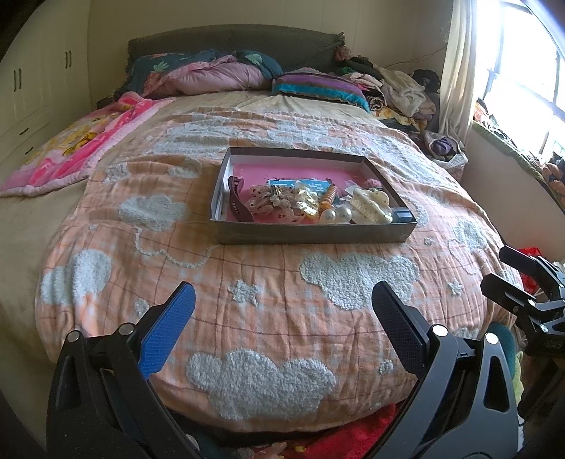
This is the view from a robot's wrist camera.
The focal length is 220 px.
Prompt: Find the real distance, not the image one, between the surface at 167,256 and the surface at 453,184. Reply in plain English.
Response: The distance is about 75 cm.

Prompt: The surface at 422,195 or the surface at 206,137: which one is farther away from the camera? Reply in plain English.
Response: The surface at 206,137 is further away.

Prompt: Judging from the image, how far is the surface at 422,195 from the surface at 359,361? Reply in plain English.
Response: Somewhere around 41 cm.

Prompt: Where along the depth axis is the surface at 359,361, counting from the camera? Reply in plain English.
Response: 19 cm, roughly.

